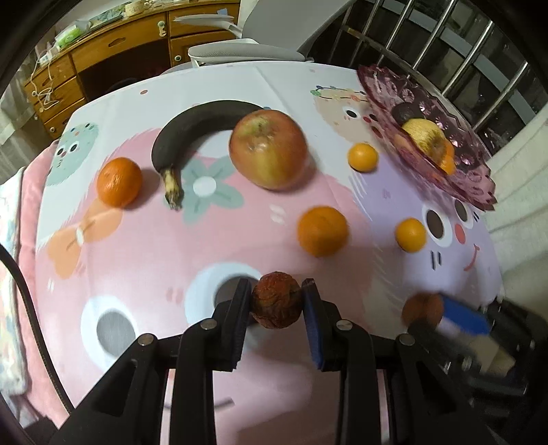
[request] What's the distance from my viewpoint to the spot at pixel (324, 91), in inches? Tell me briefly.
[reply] Maybe 10.7 inches.
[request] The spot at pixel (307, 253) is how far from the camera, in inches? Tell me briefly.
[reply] The depth is 6.7 inches.
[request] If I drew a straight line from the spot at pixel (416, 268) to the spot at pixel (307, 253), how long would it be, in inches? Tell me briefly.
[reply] 4.9 inches
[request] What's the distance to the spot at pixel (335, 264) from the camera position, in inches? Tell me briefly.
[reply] I'd estimate 6.7 inches.
